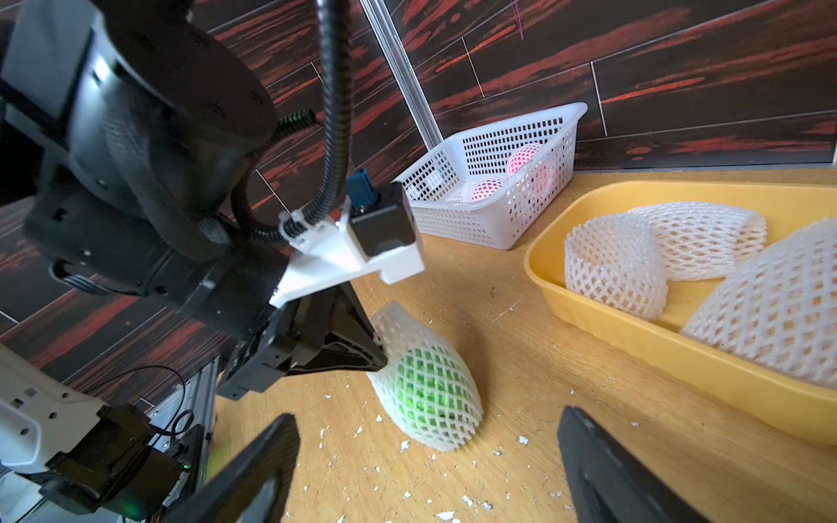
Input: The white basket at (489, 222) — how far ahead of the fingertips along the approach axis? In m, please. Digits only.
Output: 0.314
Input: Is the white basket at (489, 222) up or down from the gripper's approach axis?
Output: down
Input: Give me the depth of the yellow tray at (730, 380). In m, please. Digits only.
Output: 0.173
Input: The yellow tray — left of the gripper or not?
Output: no
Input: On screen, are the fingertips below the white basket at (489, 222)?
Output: yes
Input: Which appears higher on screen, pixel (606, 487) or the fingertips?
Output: the fingertips
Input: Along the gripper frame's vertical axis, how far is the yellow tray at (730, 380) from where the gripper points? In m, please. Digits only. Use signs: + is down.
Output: 0.050
